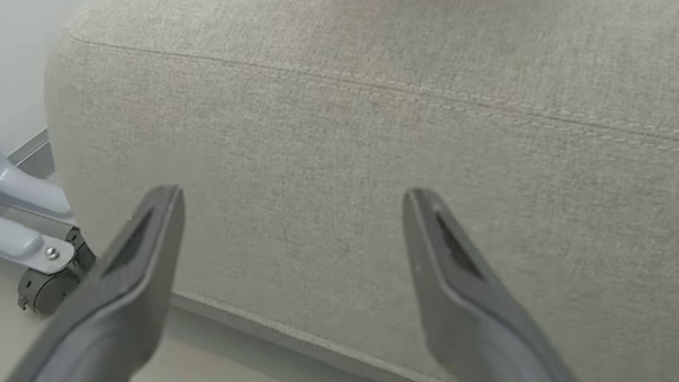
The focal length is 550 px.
Work out which of the spot at pixel (512, 89) and the spot at pixel (462, 263) is closer to the camera.
The spot at pixel (462, 263)

Depth reading at the spot at pixel (171, 113)?
15.1 inches

Depth of the spot at pixel (407, 42) from the viewer?
13.4 inches

Tell me which of the spot at pixel (633, 215) and the spot at pixel (2, 63) sits nearer to the lens.
The spot at pixel (633, 215)

the depth at the spot at pixel (502, 141)?
12.4 inches

Please estimate how far the spot at pixel (462, 263) lies from the spot at pixel (171, 113).
12.7 inches

